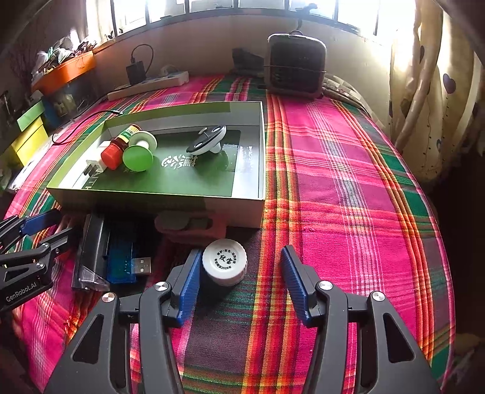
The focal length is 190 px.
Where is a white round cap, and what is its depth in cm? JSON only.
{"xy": [224, 259], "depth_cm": 10.8}
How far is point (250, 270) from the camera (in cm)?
12.0
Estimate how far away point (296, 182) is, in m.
0.168
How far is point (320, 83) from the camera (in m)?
0.280
